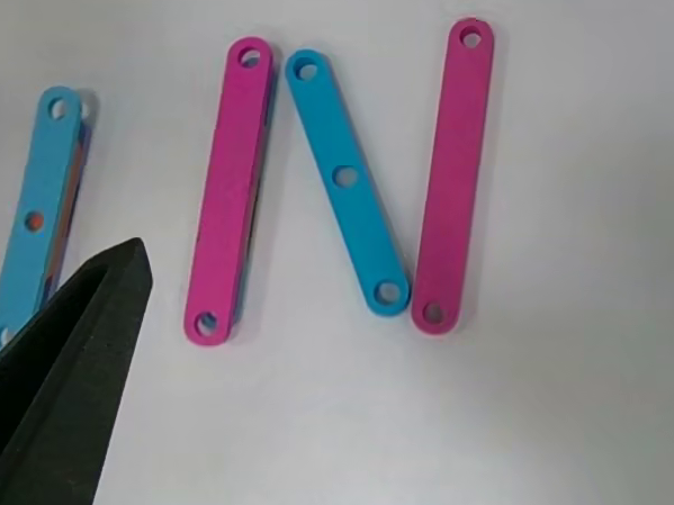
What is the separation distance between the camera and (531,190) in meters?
0.281

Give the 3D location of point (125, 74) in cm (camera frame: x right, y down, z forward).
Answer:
(-9.4, -7.9, 33.6)

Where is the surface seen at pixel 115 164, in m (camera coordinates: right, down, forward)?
(-0.096, -0.038, 0.328)

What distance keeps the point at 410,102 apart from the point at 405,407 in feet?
0.402

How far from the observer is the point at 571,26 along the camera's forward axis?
293 mm

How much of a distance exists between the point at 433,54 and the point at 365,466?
6.58 inches

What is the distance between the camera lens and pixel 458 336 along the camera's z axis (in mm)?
275

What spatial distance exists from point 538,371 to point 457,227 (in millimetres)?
62

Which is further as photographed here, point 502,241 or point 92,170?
point 92,170

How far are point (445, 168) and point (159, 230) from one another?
12.3cm

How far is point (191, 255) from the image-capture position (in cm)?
30.9

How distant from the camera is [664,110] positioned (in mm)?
276

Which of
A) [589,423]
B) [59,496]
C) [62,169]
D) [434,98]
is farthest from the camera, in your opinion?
[62,169]

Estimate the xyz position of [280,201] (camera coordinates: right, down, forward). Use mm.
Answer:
(-23, -20, 305)

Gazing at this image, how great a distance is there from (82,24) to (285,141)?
118 mm

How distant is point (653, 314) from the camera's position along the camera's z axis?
0.260 m

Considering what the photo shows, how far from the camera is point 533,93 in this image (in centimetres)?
29.0

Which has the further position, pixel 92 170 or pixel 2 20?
pixel 2 20

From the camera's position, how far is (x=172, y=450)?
0.960ft

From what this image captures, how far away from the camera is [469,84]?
11.41 inches

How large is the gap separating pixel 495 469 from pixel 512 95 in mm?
145

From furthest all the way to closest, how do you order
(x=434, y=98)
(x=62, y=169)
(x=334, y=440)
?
(x=62, y=169) → (x=434, y=98) → (x=334, y=440)

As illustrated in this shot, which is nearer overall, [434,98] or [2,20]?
[434,98]
